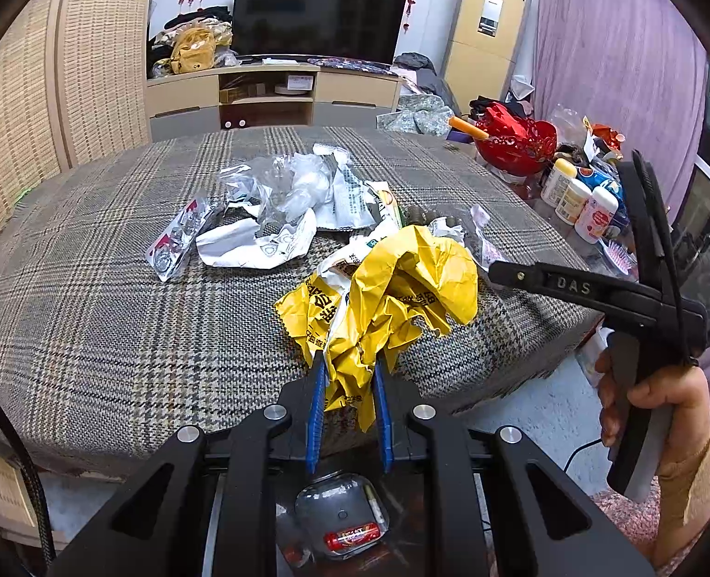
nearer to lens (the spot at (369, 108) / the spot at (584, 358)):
spot at (584, 358)
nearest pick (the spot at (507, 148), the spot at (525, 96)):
spot at (507, 148)
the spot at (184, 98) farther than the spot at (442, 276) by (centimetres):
89
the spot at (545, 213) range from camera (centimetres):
48
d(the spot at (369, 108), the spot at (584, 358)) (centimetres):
157
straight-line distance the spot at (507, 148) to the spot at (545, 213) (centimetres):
16
